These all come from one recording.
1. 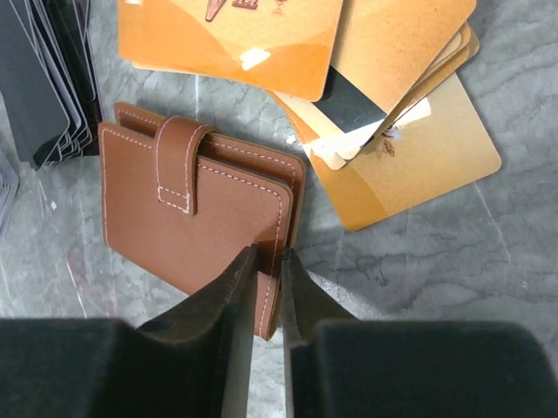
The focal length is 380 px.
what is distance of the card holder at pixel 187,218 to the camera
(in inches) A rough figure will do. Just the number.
6

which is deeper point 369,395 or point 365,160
point 365,160

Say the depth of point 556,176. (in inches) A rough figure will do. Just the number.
4

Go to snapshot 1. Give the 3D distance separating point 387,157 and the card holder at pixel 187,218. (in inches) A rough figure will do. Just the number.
3

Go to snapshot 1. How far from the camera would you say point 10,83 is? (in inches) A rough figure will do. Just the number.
9

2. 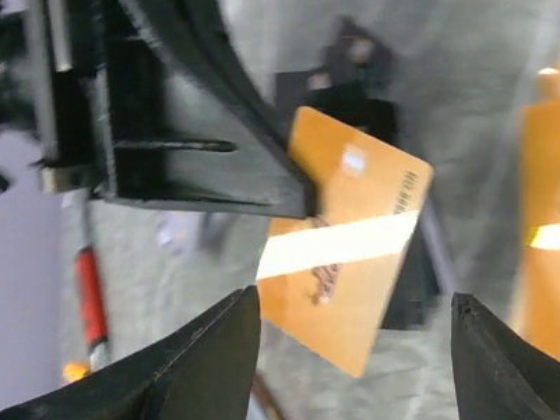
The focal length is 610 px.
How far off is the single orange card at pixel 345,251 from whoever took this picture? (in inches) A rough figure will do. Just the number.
8

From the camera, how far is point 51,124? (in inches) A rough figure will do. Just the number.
9

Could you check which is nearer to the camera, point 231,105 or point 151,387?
point 151,387

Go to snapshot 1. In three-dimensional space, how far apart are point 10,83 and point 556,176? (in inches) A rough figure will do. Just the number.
10

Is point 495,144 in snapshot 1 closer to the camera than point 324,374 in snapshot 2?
yes

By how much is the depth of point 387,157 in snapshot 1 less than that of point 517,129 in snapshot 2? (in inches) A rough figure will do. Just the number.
4

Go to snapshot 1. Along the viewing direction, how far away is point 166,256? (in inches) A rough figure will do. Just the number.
7

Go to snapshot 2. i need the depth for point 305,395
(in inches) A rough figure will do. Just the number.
13

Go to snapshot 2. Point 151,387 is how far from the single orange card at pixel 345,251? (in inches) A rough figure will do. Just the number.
5

